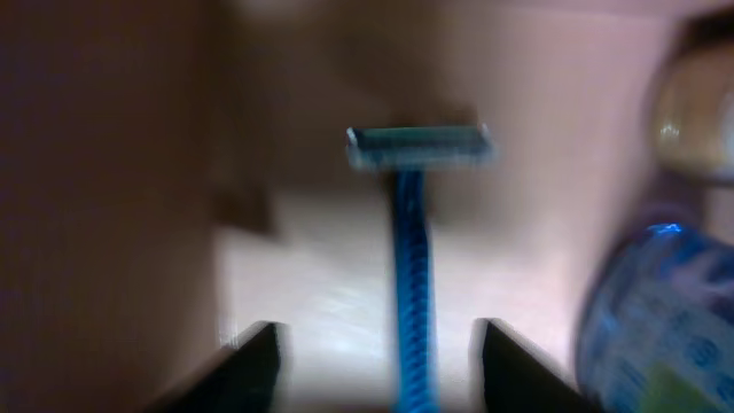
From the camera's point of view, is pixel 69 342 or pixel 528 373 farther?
pixel 69 342

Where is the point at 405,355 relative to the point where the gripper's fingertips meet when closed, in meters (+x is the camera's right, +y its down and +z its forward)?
(0.013, 0.018, 0.034)

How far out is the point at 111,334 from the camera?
0.411 feet

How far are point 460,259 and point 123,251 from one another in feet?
0.364

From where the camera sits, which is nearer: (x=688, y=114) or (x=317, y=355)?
(x=688, y=114)

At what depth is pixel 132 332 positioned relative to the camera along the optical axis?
0.413 feet

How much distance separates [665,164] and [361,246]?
103 millimetres

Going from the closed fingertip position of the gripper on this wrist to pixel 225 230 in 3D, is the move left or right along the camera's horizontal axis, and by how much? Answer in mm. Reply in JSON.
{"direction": "left", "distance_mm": 45}

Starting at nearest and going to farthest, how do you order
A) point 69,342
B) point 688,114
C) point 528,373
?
point 528,373 < point 688,114 < point 69,342

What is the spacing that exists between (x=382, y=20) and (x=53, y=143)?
103 mm

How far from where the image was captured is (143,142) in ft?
0.360

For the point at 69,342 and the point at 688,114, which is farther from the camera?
the point at 69,342

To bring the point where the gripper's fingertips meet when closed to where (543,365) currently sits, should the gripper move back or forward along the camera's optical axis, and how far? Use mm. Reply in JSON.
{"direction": "back", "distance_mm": 27}

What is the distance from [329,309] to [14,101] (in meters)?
0.111

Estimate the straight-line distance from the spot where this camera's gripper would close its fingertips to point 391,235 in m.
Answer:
0.038

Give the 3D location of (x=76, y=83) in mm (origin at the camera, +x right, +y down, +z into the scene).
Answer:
(-83, -35, 104)

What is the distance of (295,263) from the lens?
0.407 ft

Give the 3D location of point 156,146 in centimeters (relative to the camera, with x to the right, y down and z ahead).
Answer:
(-6.4, -1.8, 11.0)

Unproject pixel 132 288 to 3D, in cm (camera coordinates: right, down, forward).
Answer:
(-7.9, 2.7, 12.2)

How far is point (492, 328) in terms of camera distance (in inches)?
3.32

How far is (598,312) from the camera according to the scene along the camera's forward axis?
0.414 ft

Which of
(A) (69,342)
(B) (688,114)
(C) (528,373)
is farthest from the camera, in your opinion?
(A) (69,342)

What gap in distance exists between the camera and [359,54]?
10.8 centimetres

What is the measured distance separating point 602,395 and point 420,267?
7.2cm

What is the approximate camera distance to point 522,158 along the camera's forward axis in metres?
0.120

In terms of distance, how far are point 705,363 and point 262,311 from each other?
0.409ft

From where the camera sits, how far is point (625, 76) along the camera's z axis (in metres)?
0.115
